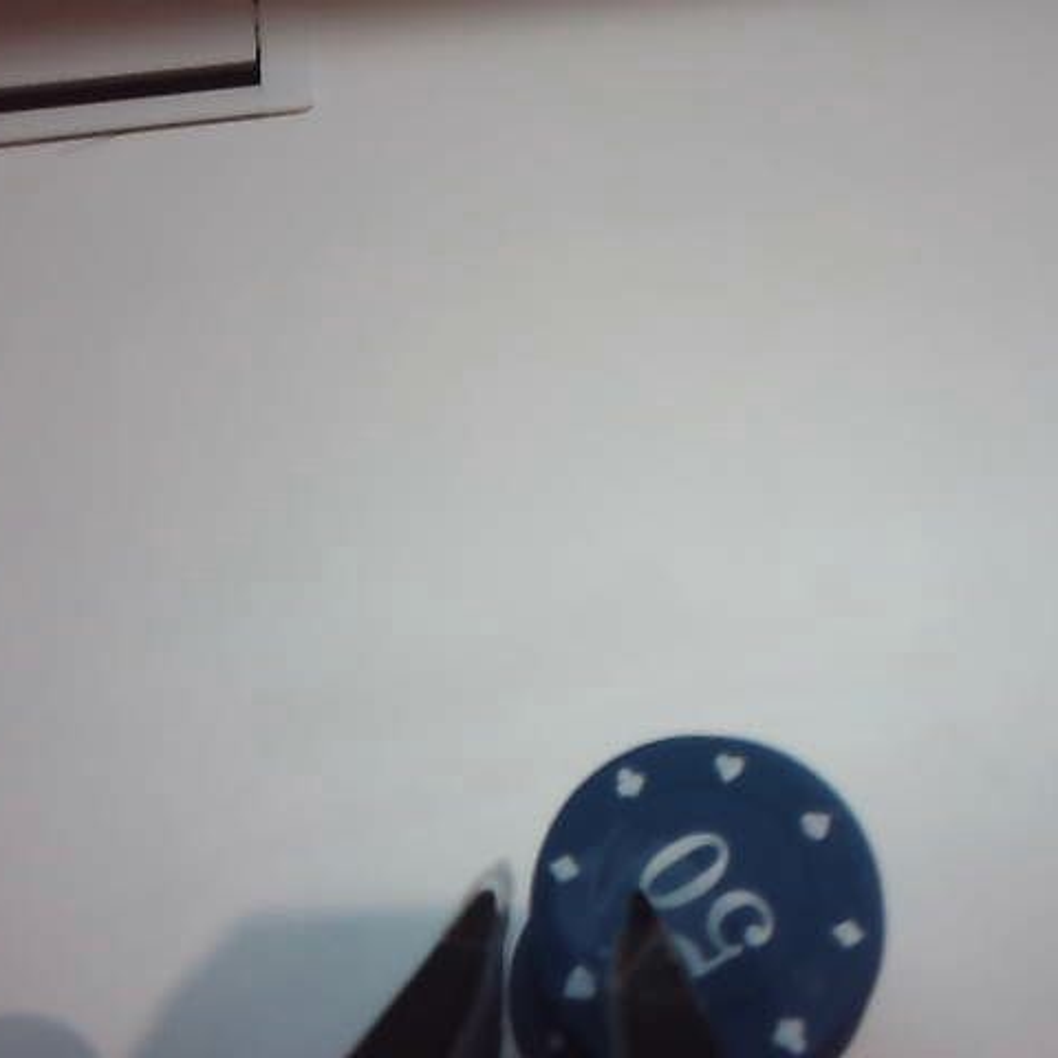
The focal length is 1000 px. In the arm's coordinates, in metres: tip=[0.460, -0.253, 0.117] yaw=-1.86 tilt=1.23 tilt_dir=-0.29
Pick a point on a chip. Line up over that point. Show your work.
Chip: pixel (710, 893)
Where the gripper would land: (570, 985)
Offset right in the picture ≈ 0.015 m
Offset up in the picture ≈ 0.010 m
Picture right, in the arm's axes = (cos(yaw), sin(yaw)) = (cos(-1.86), sin(-1.86)) = (-0.285, -0.958)
Picture up, in the arm's axes = (-sin(yaw), cos(yaw)) = (0.958, -0.285)
Move = offset right * picture right + offset up * picture up = 0.015 * (-0.285, -0.958) + 0.010 * (0.958, -0.285) = (0.005, -0.017) m
Goal = tip + move = (0.460, -0.253) + (0.005, -0.017) = (0.465, -0.270) m
Distance to move = sqrt(0.005^2 + (-0.017)^2) = 0.018 m
Lined up to begin with (within 0.02 m)? 0.018 < 0.02, so yes
